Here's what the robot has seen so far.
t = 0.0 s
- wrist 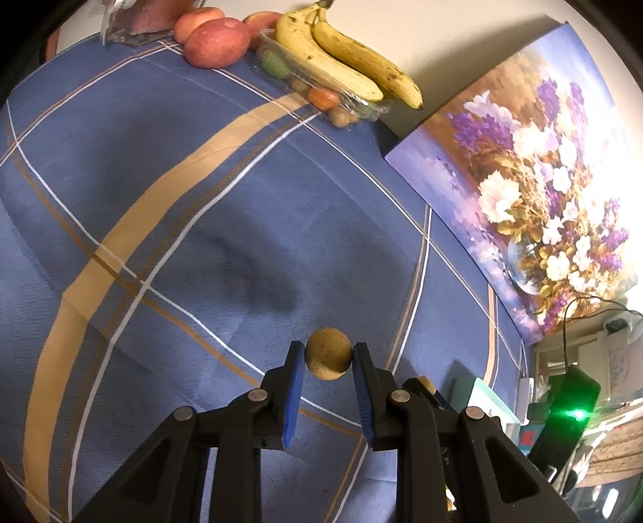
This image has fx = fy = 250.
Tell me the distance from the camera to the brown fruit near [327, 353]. about 4.5 inches
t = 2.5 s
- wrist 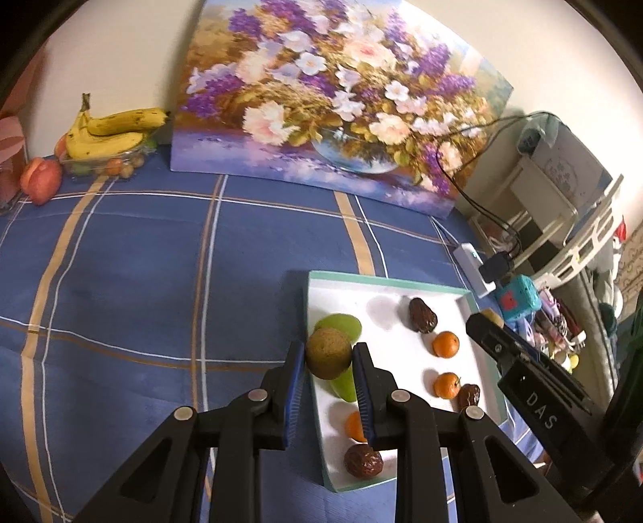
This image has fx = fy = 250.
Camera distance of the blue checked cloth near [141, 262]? about 8.9 inches
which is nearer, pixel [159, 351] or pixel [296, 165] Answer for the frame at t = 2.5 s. pixel [159, 351]
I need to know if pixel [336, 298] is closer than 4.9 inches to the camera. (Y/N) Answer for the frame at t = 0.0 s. N
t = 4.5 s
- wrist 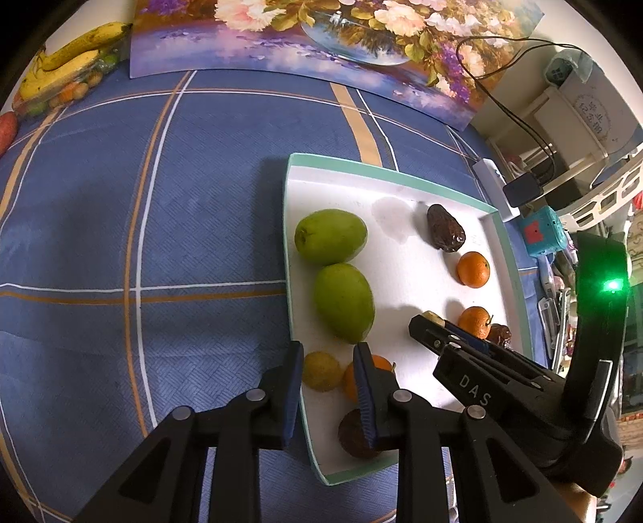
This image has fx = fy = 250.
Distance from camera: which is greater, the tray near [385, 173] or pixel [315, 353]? the tray near [385, 173]
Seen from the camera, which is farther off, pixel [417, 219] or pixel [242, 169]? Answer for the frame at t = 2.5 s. pixel [417, 219]
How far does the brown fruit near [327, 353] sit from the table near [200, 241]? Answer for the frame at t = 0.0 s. about 4.2 inches
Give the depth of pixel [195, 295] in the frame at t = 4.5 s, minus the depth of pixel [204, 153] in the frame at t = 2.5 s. -6.8 inches
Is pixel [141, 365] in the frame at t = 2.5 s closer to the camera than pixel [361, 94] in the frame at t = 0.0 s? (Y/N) Y
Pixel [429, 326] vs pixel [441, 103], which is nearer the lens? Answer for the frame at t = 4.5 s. pixel [429, 326]
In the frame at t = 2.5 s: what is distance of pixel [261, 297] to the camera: about 10.4 inches
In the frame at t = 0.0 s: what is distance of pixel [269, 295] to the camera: about 6.4 inches
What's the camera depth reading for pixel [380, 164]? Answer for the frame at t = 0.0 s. about 11.1 inches
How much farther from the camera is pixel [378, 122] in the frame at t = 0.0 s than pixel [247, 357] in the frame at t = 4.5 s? 6.9 inches
